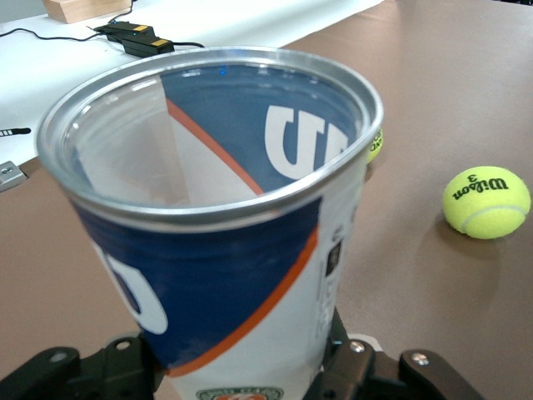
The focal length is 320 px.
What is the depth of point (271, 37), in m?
0.700
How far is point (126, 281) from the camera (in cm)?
7.5
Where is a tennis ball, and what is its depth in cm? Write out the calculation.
Position in the image: (485, 200)
Edges: (487, 166), (487, 238)
Apparent span = 238 - 166 = 72 px
Actual span: about 6.4 cm
Depth = focal length * actual span / apparent span = 320 * 6.4 / 72 = 28.4 cm
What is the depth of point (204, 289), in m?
0.070
